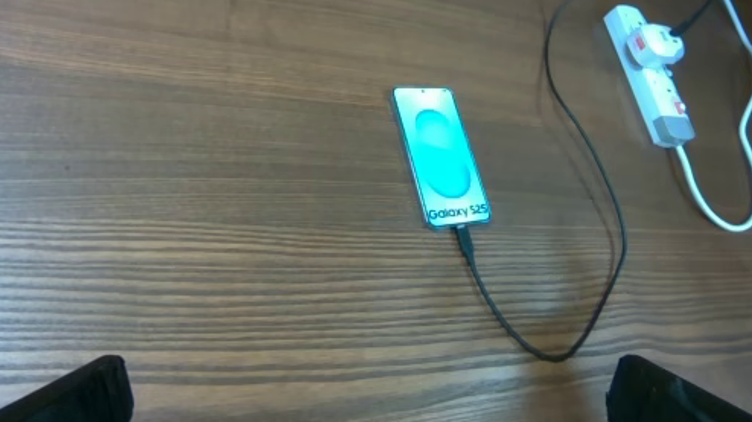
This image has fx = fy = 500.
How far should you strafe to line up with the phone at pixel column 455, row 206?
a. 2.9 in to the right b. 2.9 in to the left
a
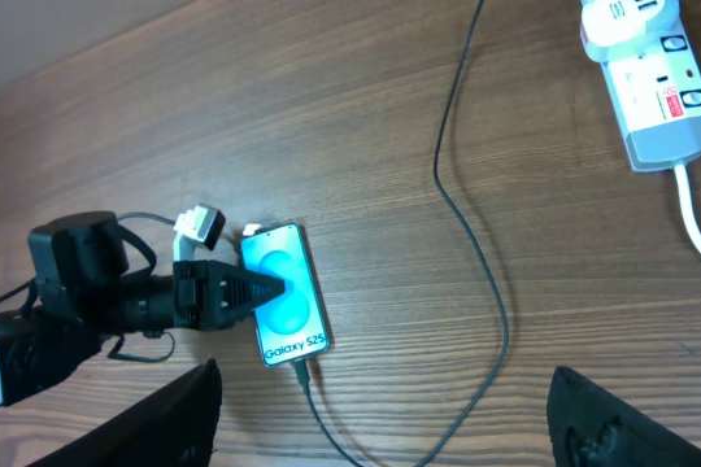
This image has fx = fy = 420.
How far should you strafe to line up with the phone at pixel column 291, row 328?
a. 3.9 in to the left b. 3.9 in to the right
a
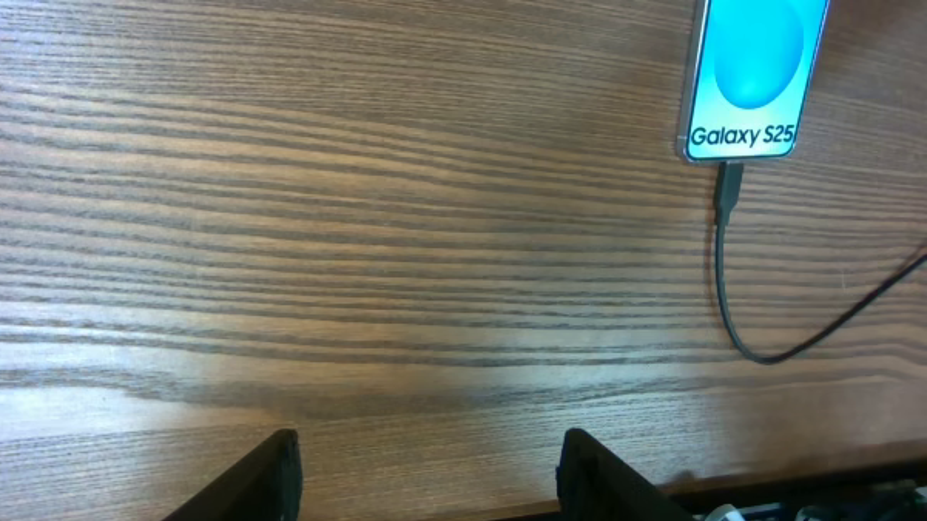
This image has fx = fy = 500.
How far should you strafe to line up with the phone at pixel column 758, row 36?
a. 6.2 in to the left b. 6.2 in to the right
b
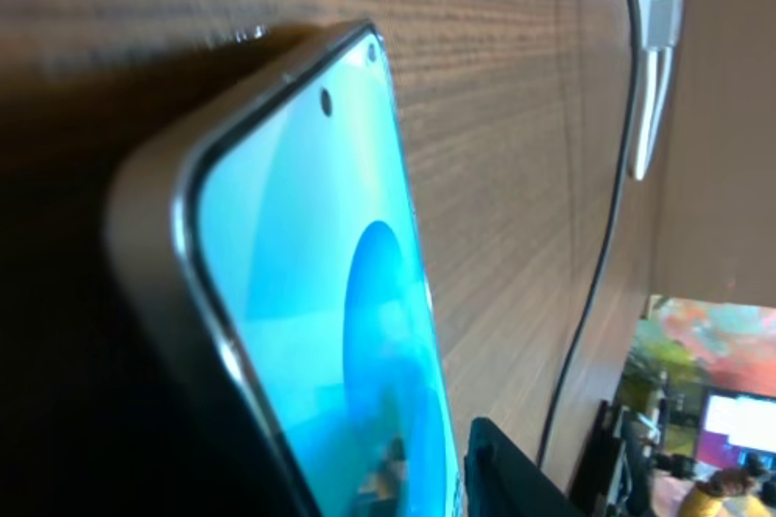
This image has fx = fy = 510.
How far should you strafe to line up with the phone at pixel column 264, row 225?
0.5 in to the left.
